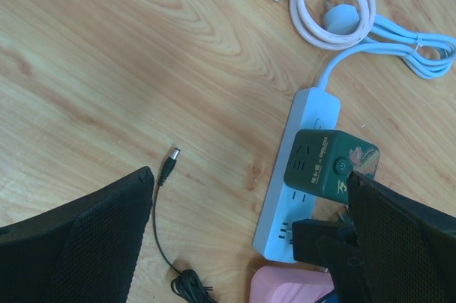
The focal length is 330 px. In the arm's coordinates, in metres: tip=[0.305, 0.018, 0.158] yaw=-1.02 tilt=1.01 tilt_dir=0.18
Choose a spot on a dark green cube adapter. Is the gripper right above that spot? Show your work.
Dark green cube adapter: at (331, 153)
Where the gripper would land: (166, 162)
Error right in the image ~ 0.110 m
Error up in the image ~ 0.009 m
Image right, in the arm's axes = (cos(yaw), sin(yaw)) = (cos(-1.02), sin(-1.02)) = (0.523, -0.852)
Image up, in the arm's axes = (-sin(yaw), cos(yaw)) = (0.852, 0.523)
Move = error right * image right + error up * image up = 0.110 * (0.523, -0.852) + 0.009 * (0.852, 0.523) = (0.065, -0.089) m
Goal = tip + move = (0.305, 0.018) + (0.065, -0.089) = (0.370, -0.071) m
Distance to move = sqrt(0.065**2 + (-0.089)**2) = 0.110 m
Lined up (within 0.02 m)? 0.110 >= 0.02, so no
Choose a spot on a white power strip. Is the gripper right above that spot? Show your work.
White power strip: at (289, 203)
Where the gripper would land: (166, 162)
Error right in the image ~ 0.113 m
Error up in the image ~ -0.040 m
Image right, in the arm's axes = (cos(yaw), sin(yaw)) = (cos(-1.02), sin(-1.02)) = (0.523, -0.852)
Image up, in the arm's axes = (-sin(yaw), cos(yaw)) = (0.852, 0.523)
Move = error right * image right + error up * image up = 0.113 * (0.523, -0.852) + (-0.040) * (0.852, 0.523) = (0.025, -0.117) m
Goal = tip + move = (0.305, 0.018) + (0.025, -0.117) = (0.330, -0.099) m
Distance to move = sqrt(0.025**2 + (-0.117)**2) = 0.120 m
Lined up (within 0.02 m)? 0.120 >= 0.02, so no
